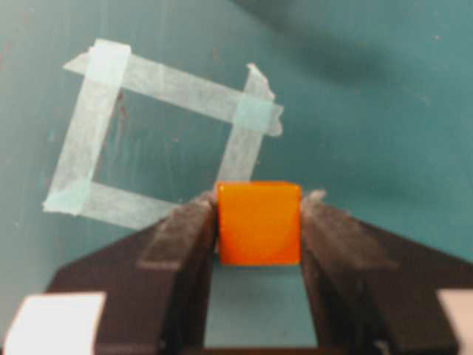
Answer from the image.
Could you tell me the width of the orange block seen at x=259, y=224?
about 2.5 cm

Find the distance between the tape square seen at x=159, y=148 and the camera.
about 16.3 cm

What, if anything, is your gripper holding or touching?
An orange block is between my gripper's jaws.

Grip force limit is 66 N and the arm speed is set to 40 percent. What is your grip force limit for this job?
66 N

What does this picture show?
It shows a gripper with an orange block between its jaws, near a square outlined in pale tape on a teal surface.

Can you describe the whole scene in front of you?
An orange block sits between the dark jaws of my gripper, above a dark teal surface. Behind it, strips of pale tape mark out a square on the surface. A shadow falls across the top of the view.

